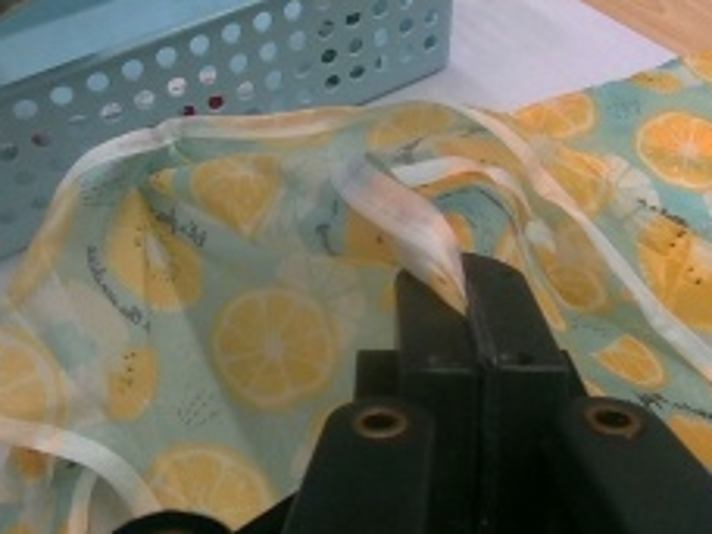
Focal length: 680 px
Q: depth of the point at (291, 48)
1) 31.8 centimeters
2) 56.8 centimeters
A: 1
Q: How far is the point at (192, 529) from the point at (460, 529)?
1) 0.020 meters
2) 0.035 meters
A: 2
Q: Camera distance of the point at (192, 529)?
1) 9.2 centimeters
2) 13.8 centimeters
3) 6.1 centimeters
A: 3
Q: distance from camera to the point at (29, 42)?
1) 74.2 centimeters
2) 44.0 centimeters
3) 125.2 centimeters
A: 2
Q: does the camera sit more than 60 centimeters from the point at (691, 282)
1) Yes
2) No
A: 2
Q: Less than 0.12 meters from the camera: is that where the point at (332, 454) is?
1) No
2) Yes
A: 2
